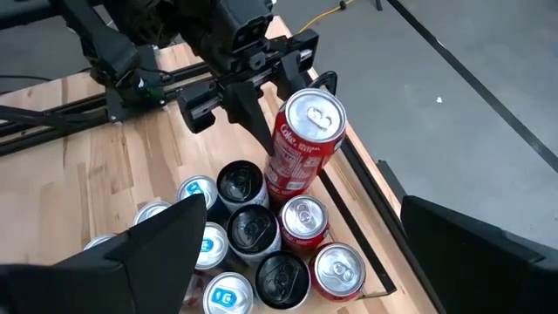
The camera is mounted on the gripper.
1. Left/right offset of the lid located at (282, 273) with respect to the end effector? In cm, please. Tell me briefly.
Around 1.3 cm to the left.
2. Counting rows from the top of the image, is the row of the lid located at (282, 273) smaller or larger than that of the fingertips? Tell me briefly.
The row number is larger for the lid located at (282, 273).
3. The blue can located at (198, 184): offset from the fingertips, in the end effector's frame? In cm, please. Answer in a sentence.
It's 11.8 cm to the left, 9.9 cm down and 22.0 cm forward in the gripper's frame.
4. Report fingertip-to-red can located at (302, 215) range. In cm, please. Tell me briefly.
Approximately 23.6 cm.
